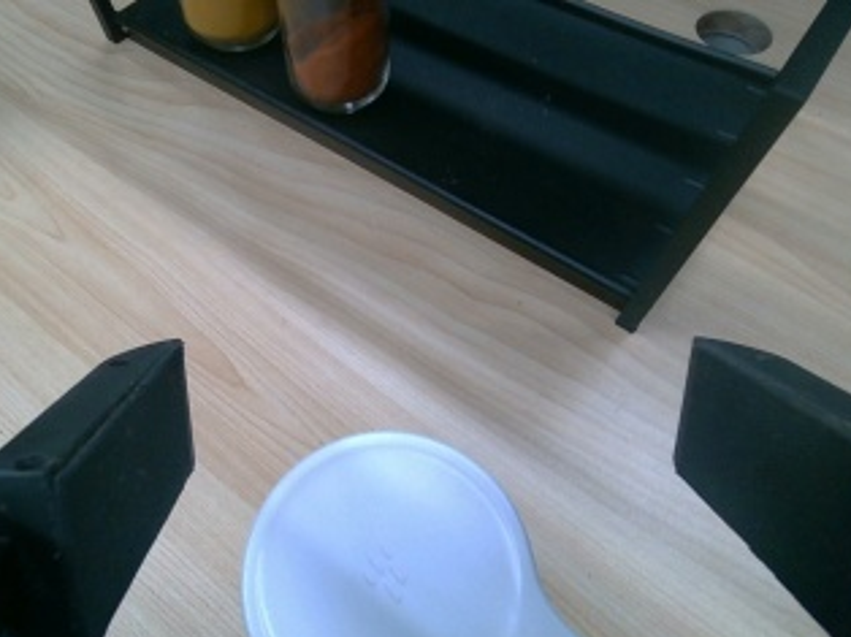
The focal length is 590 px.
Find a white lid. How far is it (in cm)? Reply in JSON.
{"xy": [391, 557], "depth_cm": 12.0}
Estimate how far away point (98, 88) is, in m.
0.387
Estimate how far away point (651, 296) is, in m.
0.261
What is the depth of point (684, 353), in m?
0.283
